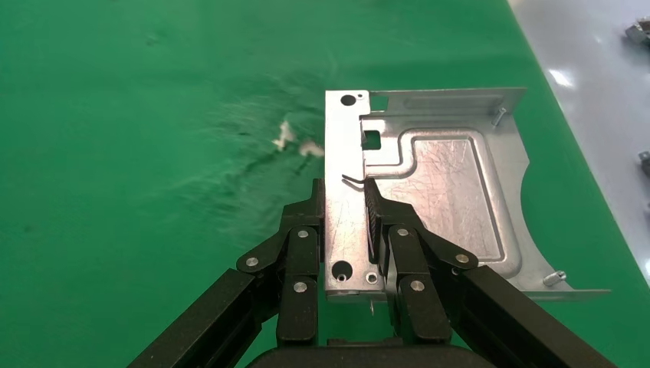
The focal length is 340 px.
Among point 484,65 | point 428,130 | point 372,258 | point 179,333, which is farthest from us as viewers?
point 484,65

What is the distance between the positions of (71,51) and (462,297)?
22.9cm

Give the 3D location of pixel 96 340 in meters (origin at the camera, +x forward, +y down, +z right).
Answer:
(0.146, 0.067, -0.102)

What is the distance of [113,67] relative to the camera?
18.7 centimetres

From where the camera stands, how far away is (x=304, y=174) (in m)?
0.192

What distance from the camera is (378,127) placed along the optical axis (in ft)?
0.562

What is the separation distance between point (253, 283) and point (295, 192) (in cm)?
10.0

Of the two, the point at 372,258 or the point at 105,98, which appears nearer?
the point at 372,258

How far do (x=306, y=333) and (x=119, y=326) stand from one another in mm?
120

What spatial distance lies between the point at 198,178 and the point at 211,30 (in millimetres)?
99

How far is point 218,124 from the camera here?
0.625 feet

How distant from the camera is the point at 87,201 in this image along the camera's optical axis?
0.162m

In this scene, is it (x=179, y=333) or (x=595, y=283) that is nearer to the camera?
(x=179, y=333)

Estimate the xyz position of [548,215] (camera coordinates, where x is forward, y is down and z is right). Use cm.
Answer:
(20.6, 1.7, 13.8)

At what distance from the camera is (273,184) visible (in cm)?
18.6

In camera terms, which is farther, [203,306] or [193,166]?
[193,166]

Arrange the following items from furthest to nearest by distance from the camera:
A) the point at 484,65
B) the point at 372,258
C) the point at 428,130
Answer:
1. the point at 484,65
2. the point at 428,130
3. the point at 372,258

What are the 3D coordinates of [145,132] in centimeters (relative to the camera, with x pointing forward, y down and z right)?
(17.9, -3.0, -9.8)

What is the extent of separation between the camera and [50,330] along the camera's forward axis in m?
0.143

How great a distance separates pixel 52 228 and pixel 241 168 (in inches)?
3.62

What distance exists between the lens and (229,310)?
8.2 cm

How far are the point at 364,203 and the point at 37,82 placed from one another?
184mm

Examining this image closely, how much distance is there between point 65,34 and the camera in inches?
7.38
